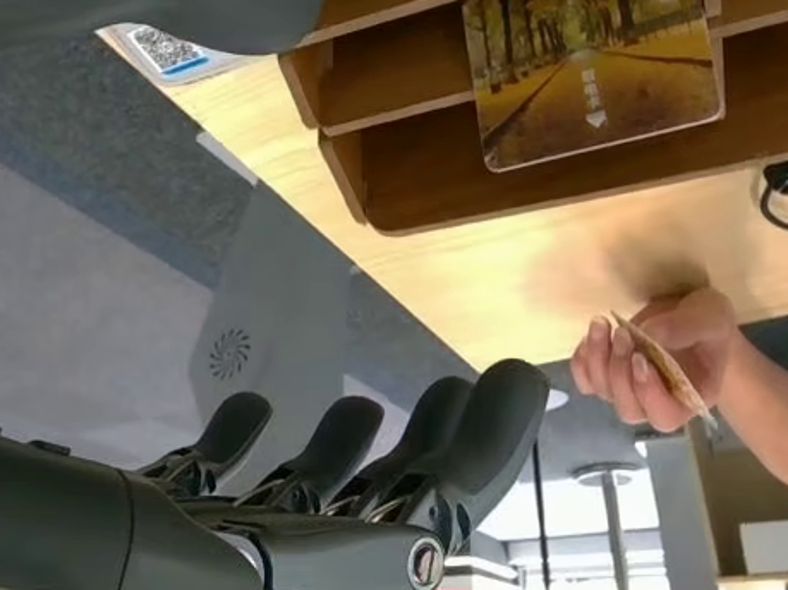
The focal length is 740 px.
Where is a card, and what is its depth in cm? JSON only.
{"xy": [591, 59], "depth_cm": 17.4}
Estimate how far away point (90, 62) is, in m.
1.34
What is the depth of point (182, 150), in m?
1.57
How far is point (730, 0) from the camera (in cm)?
16.6
